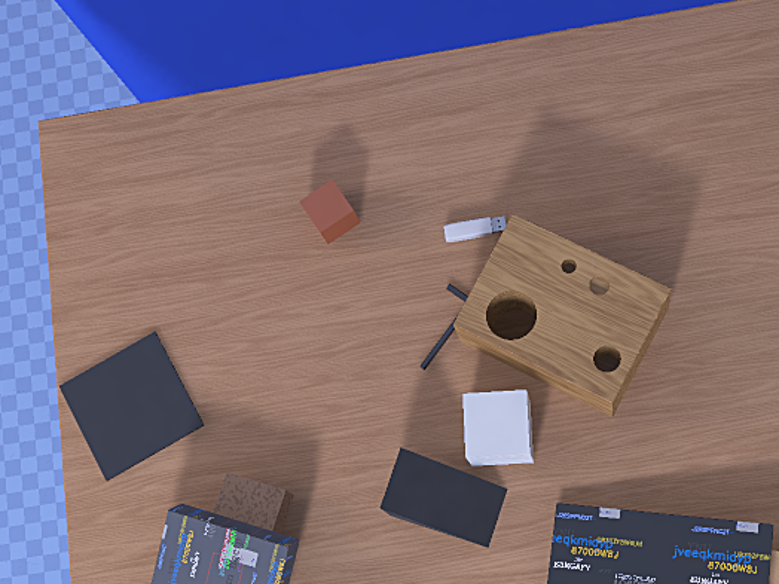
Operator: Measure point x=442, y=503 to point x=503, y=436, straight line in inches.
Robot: approx. 3 inches
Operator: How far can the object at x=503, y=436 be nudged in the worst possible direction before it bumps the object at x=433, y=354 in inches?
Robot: approx. 2 inches
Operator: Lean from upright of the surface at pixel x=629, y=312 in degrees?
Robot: approx. 90°
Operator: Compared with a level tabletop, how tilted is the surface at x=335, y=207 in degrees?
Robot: approx. 0°
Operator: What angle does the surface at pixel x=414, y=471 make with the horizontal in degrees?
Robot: approx. 34°
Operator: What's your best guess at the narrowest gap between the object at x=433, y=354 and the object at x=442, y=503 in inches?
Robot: approx. 3 inches
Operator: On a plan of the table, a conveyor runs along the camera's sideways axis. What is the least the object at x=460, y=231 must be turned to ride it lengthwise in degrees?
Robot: approx. 8°
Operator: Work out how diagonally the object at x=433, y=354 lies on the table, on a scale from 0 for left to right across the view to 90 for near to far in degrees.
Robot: approx. 53°
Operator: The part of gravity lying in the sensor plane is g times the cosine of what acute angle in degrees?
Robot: approx. 72°
